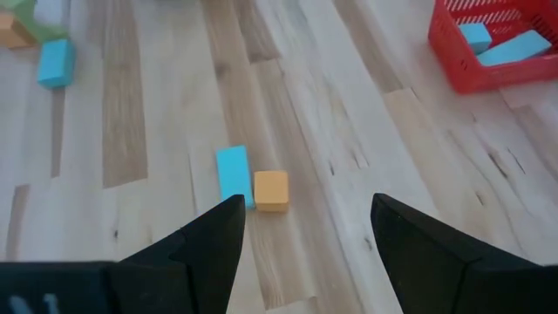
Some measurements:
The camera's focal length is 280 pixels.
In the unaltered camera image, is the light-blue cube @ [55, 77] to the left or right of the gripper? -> left
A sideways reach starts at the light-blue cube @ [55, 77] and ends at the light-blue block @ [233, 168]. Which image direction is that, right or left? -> right
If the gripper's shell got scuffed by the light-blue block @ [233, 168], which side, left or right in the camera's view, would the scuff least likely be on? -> right
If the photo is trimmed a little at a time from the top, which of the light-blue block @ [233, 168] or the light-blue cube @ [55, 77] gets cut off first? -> the light-blue cube
